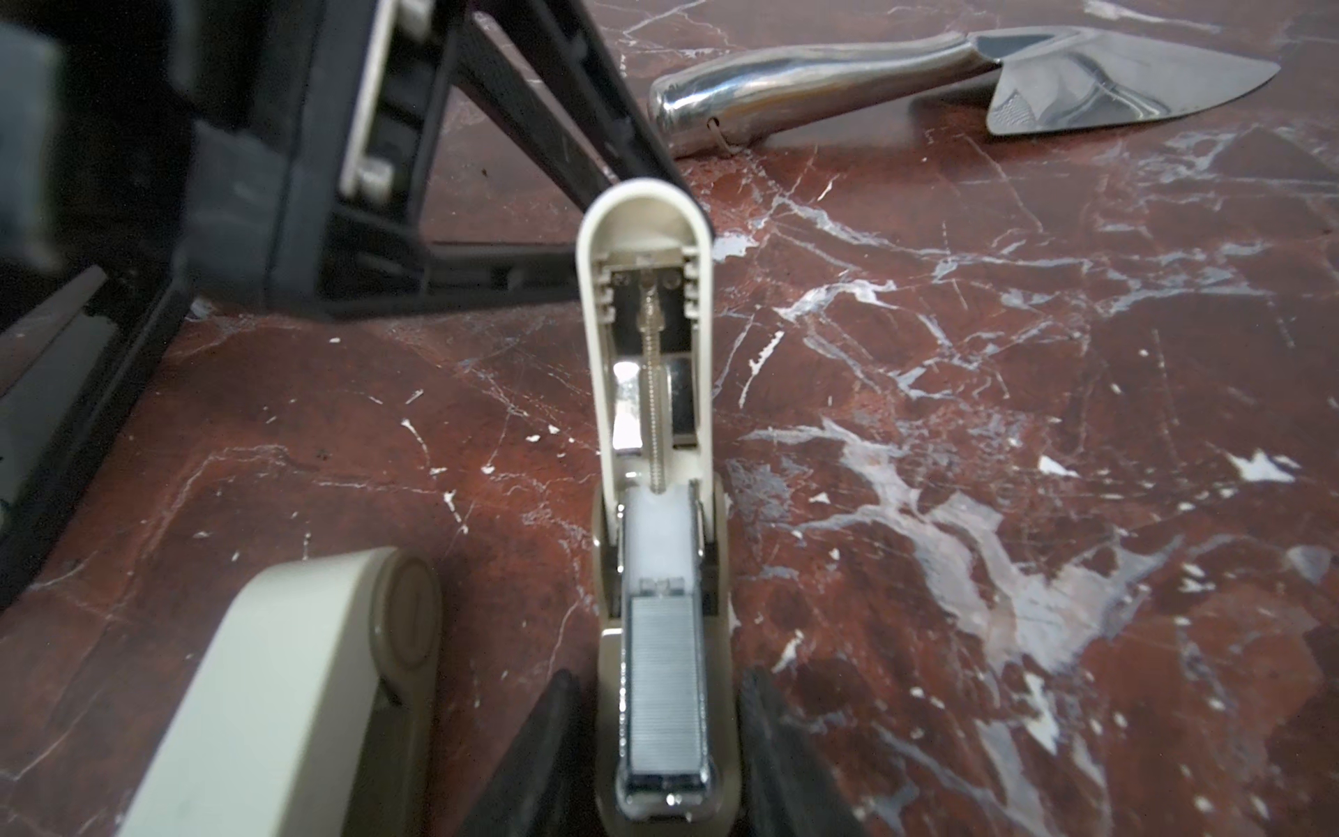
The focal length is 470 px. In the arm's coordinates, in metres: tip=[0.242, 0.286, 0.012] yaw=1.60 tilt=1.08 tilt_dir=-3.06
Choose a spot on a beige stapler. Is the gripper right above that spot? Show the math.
Beige stapler: pixel (656, 522)
Spot straight below the gripper: (647, 691)
Gap right in the picture ≈ 0.004 m
Gap up in the picture ≈ 0.027 m
Picture right, in the arm's axes = (cos(yaw), sin(yaw)) = (cos(1.60), sin(1.60)) = (-0.029, 1.000)
Picture up, in the arm's axes = (-sin(yaw), cos(yaw)) = (-1.000, -0.029)
Move = gap right * picture right + gap up * picture up = 0.004 * (-0.029, 1.000) + 0.027 * (-1.000, -0.029) = (-0.027, 0.003) m
New position = tip + move = (0.242, 0.286) + (-0.027, 0.003) = (0.215, 0.289) m
Distance to move = sqrt((-0.027)^2 + 0.003^2) = 0.027 m
Lined up (within 0.02 m)? 0.027 >= 0.02, so no
